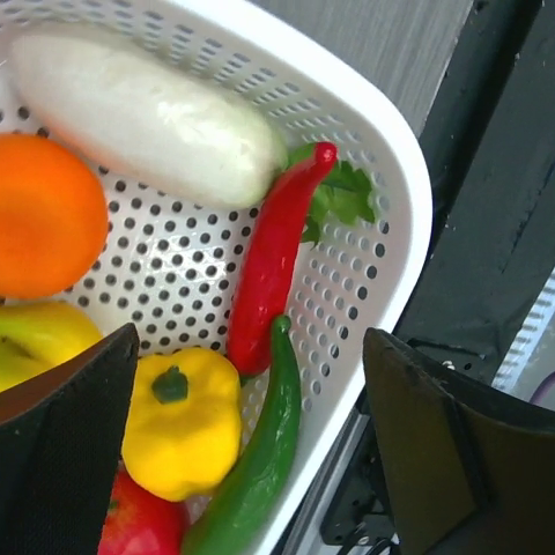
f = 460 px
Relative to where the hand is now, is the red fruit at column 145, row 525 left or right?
Left, that's it.
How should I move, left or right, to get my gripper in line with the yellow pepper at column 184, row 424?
It's left for the yellow pepper at column 184, row 424.
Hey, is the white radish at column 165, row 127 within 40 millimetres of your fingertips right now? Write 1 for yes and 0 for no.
0
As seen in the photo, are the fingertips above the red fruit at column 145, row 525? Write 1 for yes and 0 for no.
1.
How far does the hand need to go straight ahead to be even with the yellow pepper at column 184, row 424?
1.1 centimetres from the fingertips.
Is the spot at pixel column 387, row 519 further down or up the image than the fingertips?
The spot at pixel column 387, row 519 is further down in the image.
